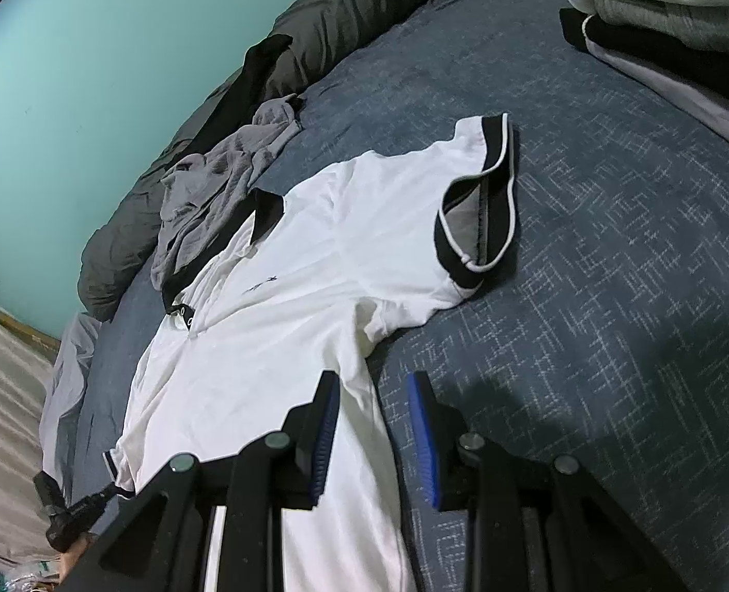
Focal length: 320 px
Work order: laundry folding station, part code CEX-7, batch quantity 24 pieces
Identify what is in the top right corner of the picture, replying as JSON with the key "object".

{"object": "stack of folded grey and black clothes"}

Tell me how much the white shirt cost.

Can't tell from the photo.

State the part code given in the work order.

The part code is CEX-7.

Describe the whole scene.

A white long-sleeved shirt with black trim is spread out on a dark blue bed cover with a pale line pattern. Grey and black cloth lies behind it, near a turquoise wall, and a stack of folded fabric sits off to one side. Black gripper jaws reach in from the near edge, and another small gripper is at the far left.

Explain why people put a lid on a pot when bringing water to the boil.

A lid traps heat and steam, so the water boils sooner and less energy is used.

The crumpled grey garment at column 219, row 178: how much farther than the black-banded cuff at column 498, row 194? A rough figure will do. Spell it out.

Fifteen inches.

